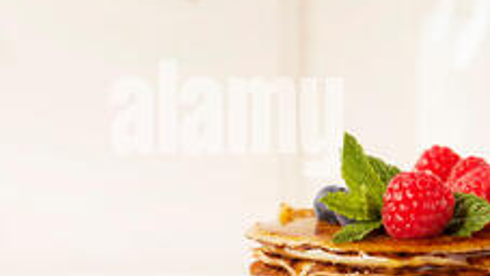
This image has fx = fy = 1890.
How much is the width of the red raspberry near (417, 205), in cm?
around 2.6 cm

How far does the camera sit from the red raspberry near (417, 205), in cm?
around 68.7 cm

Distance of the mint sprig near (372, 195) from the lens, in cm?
around 71.1 cm

